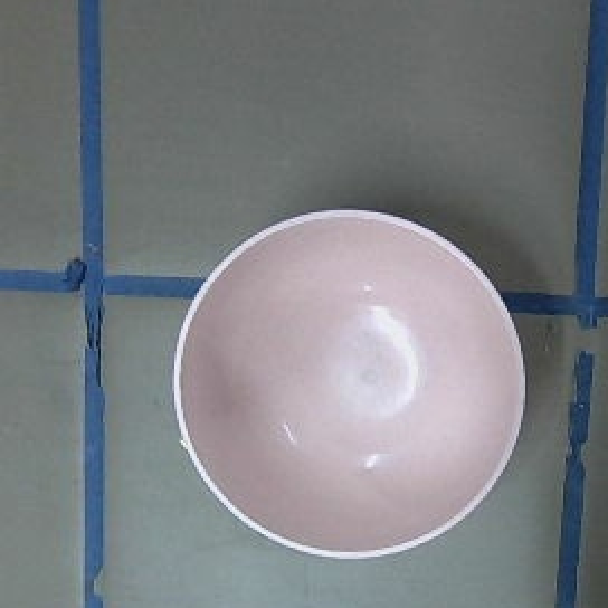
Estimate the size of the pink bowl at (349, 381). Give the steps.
True size ≈ 14.9 cm
Edge pixels: (175, 384), (524, 384)
Size in pixels = 524 − 175 = 349 px
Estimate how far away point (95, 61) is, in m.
0.49
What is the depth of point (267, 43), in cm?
48.3
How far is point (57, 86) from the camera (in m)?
0.49
